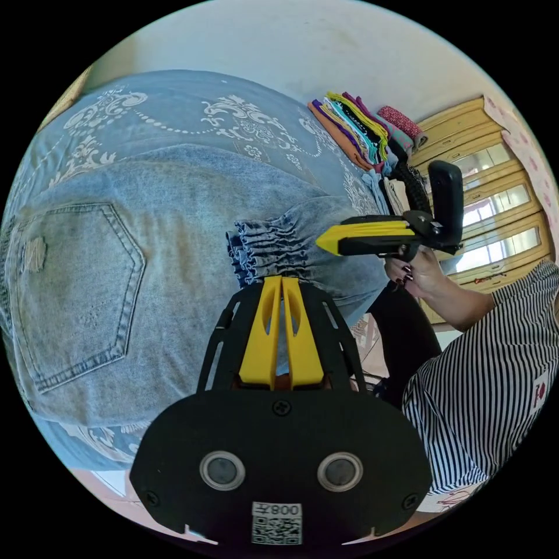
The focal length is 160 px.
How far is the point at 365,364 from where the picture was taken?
5.510 feet

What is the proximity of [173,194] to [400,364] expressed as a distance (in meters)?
0.824

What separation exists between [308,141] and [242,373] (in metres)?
0.785

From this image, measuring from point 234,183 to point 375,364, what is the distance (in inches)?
94.15

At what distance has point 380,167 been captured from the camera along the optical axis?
0.976 m

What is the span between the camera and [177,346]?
0.548ft

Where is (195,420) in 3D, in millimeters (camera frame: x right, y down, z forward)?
(-30, 47, 41)

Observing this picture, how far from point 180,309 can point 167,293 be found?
27mm

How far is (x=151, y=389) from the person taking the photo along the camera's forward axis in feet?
0.423

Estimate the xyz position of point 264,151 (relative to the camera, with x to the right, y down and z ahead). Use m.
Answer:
(-0.048, -0.363, 0.354)

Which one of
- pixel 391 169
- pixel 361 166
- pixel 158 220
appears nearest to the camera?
pixel 158 220

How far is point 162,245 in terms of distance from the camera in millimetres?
183

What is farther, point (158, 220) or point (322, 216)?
point (322, 216)

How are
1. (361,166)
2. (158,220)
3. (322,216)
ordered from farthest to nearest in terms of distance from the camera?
(361,166)
(322,216)
(158,220)

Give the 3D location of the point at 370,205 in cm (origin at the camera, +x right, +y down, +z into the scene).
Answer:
(43.6, -39.7, 68.4)

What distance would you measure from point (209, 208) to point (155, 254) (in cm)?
11.1

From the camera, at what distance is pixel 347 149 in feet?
2.265

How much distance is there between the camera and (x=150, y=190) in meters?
0.172

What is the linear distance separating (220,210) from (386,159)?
1.359 metres

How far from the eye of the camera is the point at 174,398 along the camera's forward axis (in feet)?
0.457

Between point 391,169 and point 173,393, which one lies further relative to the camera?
point 391,169

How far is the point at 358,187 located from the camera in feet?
2.167

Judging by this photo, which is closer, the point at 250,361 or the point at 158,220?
the point at 250,361
